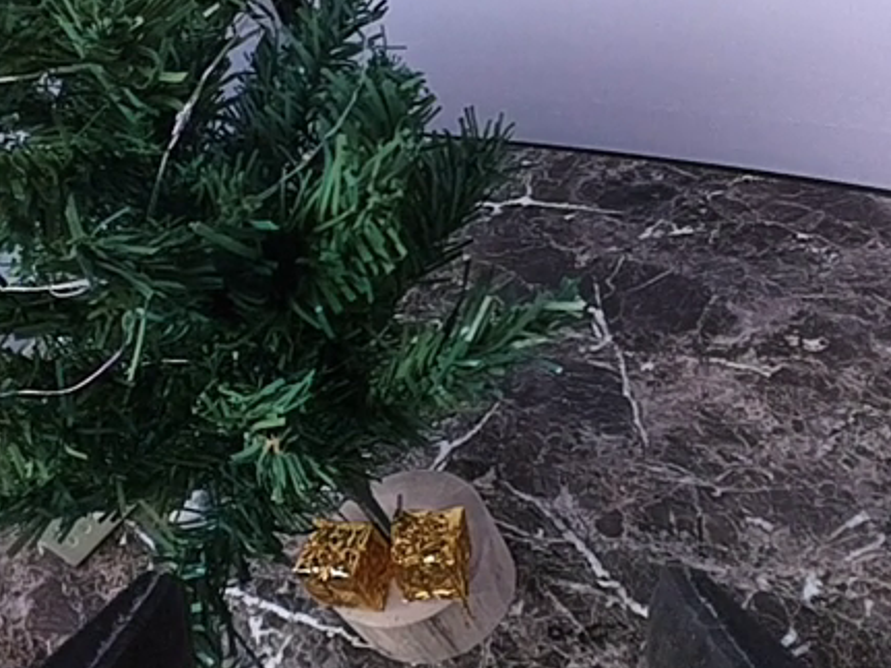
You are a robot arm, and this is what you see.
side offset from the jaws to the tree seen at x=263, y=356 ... 4.2cm to the left
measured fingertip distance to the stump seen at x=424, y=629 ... 24.2cm
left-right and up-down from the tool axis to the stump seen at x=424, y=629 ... 0.3cm to the right, then 20.1cm down
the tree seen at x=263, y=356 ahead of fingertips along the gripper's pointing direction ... 9.3cm
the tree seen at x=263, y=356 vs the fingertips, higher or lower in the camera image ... higher
